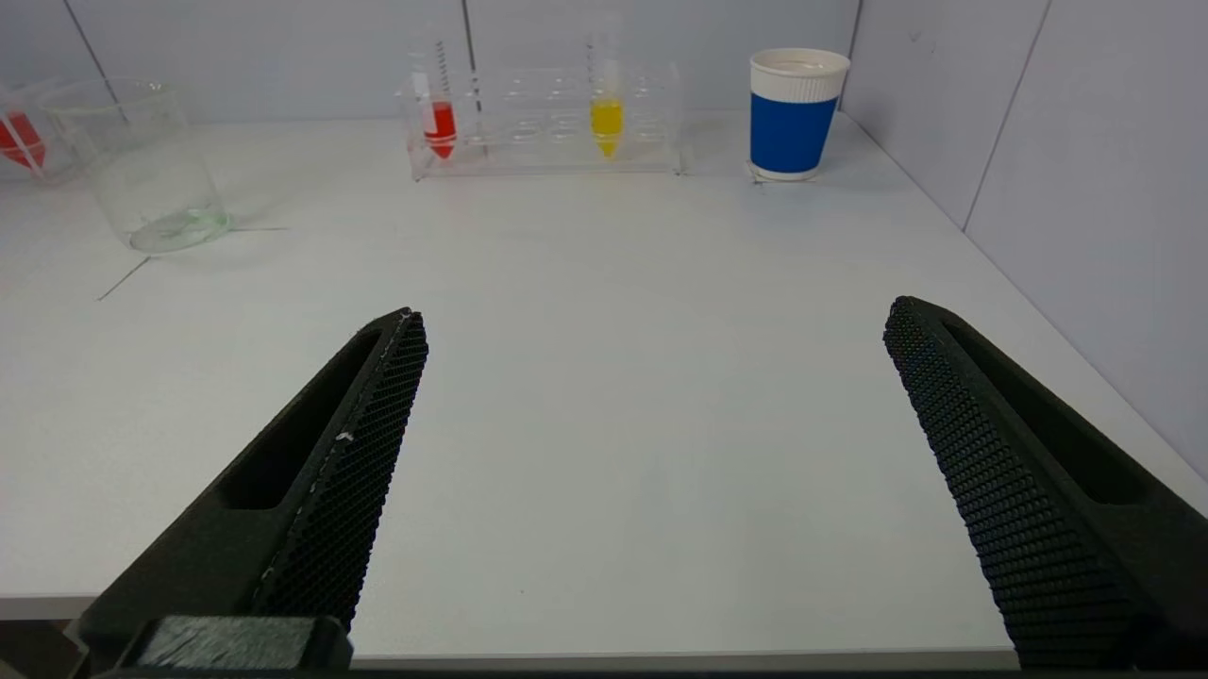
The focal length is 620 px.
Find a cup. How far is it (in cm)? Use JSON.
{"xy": [798, 74], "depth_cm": 46.0}
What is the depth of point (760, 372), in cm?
33.1
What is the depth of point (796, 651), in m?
0.214
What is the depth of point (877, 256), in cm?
42.5
